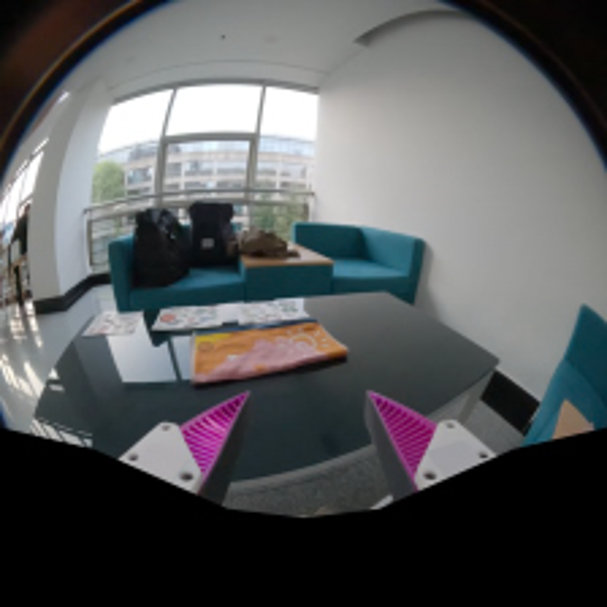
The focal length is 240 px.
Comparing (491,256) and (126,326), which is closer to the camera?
(126,326)

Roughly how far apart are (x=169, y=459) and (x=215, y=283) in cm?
109.1

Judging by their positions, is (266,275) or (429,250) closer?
(266,275)

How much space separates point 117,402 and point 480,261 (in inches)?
60.75

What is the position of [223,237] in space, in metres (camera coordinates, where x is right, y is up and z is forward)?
(-0.504, 0.412, 1.390)

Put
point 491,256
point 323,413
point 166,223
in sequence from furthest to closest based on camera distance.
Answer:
1. point 166,223
2. point 491,256
3. point 323,413

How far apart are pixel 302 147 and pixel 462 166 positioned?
2.482 m

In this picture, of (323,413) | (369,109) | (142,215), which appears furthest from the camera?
(369,109)

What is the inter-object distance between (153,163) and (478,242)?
354.9cm

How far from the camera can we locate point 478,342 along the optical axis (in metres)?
1.046

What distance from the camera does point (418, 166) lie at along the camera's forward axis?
1.292m

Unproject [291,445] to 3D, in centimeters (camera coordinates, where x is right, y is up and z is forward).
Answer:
(-1.9, -21.5, 31.0)

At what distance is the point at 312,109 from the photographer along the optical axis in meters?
2.592

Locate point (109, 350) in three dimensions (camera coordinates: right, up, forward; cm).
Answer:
(-50.7, -12.6, 44.8)

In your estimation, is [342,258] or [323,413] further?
[342,258]

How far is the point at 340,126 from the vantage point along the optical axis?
6.844ft

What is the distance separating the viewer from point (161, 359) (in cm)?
46.4

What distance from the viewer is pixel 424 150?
3.931 feet

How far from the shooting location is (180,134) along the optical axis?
220.9cm

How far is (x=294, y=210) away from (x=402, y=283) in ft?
7.043

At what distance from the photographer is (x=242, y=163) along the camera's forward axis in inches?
106.30

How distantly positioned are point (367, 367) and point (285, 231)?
114.77 inches

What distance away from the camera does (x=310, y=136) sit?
2.763m
